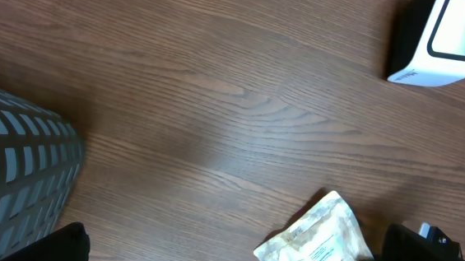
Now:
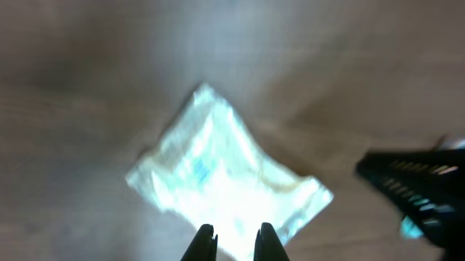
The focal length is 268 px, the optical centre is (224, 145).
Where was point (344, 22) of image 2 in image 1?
[438, 158]
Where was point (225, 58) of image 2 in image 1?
[349, 171]
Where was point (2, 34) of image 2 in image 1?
[213, 134]
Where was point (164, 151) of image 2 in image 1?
[292, 232]
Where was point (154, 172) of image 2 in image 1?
[282, 246]
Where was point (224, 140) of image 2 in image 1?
[341, 232]
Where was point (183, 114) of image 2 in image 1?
[312, 205]
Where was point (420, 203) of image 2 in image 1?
out of view
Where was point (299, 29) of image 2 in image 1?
[404, 158]
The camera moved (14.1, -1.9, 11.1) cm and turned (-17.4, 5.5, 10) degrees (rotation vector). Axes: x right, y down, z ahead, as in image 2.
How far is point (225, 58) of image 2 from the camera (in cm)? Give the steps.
Match in image 1: (349, 171)
Lens distortion: small
Without the rotation = (349, 171) rotated by (17.4, -5.5, -10) degrees = (317, 70)
Parallax in x = 317 - 225 = 92 px
Pixels from centre = 317 - 224 = 93 px
Depth = (focal length × move right - pixels from centre × move ahead) / parallax = (268 × 14.1 - 93 × 11.1) / 92 = (3778.8 - 1032.3) / 92 = 2746.5 / 92 = 29.9 cm
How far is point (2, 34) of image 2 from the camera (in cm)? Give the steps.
Match in image 1: (213, 134)
Lens distortion: small
Without the rotation = (213, 134) rotated by (17.4, -5.5, -10) degrees = (176, 53)
Parallax in x = 176 - 2 = 174 px
Pixels from centre = 176 - 224 = -48 px
Depth = (focal length × move right - pixels from centre × move ahead) / parallax = (268 × 14.1 - (-48) × 11.1) / 174 = (3778.8 - (-532.8)) / 174 = 4311.6 / 174 = 24.8 cm
